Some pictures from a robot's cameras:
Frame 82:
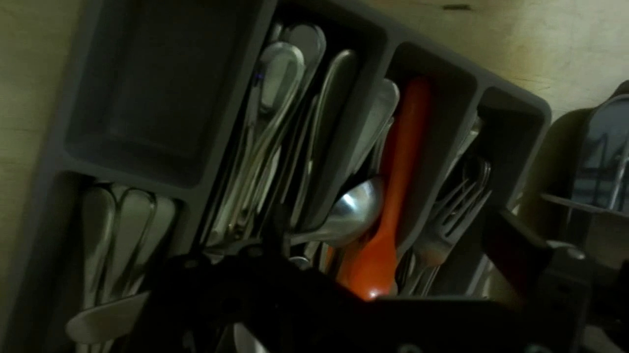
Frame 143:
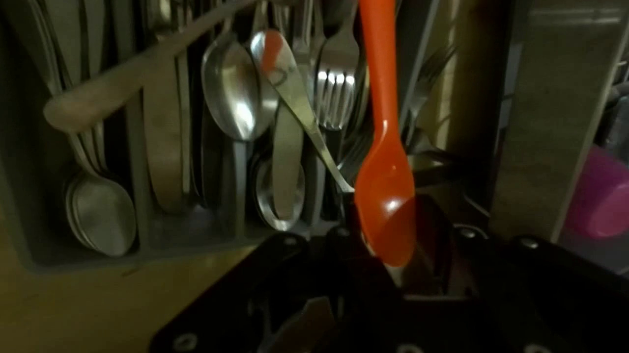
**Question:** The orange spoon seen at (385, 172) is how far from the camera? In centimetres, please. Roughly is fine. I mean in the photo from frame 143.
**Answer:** 17 centimeters

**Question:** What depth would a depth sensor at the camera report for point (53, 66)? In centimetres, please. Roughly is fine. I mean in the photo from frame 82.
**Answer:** 19 centimeters

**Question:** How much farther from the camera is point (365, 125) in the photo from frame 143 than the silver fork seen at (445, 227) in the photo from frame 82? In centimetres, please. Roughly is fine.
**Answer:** 6 centimeters

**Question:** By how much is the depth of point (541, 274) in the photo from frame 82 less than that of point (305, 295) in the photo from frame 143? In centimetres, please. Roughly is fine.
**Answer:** 2 centimeters

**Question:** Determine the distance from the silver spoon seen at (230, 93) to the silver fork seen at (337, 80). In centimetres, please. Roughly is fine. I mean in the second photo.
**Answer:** 7 centimeters

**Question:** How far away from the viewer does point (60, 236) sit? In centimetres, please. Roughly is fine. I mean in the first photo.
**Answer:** 19 centimeters

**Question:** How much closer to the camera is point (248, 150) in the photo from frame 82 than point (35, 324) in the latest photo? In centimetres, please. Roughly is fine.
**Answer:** 10 centimeters

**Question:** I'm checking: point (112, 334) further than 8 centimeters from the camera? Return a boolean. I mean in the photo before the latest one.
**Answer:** True

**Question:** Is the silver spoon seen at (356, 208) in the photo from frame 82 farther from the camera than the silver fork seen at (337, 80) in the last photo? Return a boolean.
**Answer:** False

